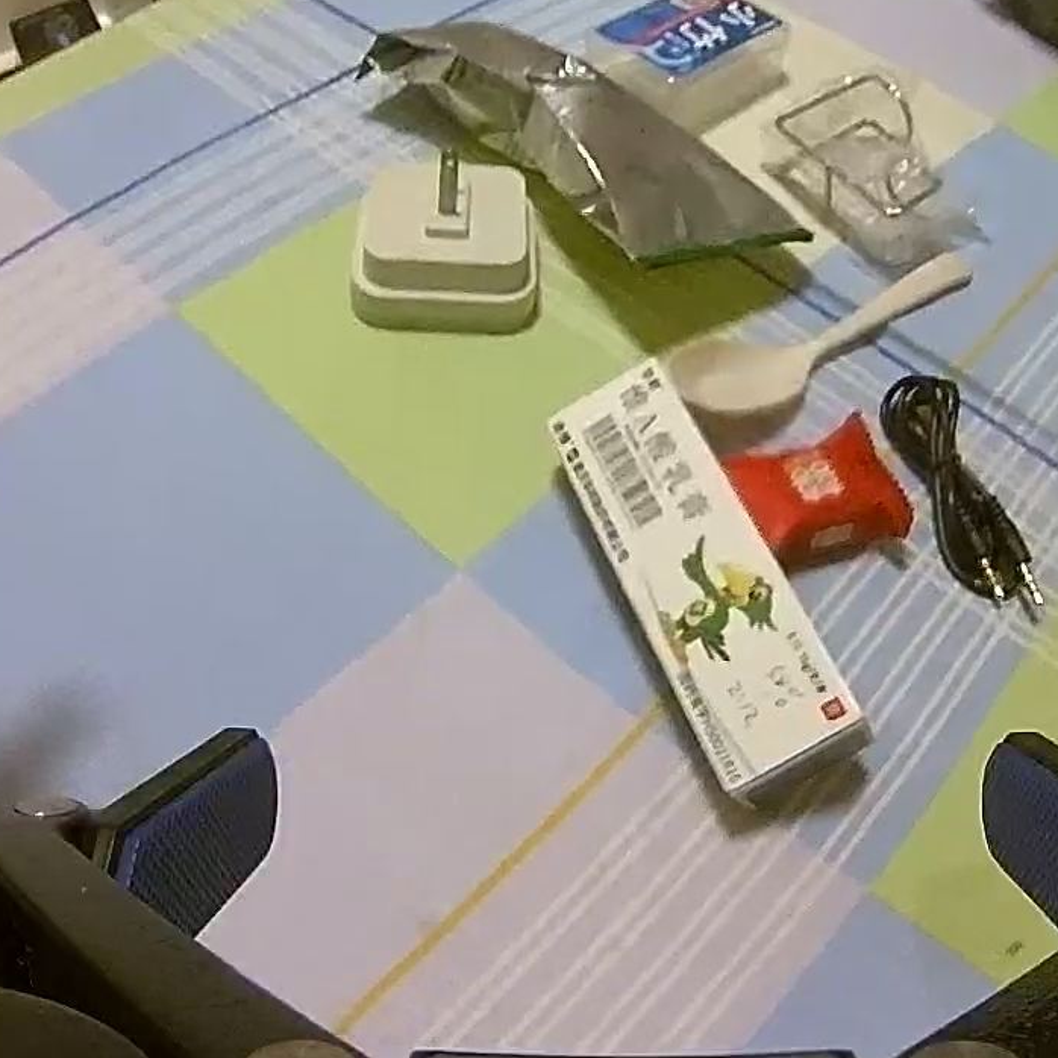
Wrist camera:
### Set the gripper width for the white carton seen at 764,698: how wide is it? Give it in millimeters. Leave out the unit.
38

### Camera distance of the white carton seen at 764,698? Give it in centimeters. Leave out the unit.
27.6

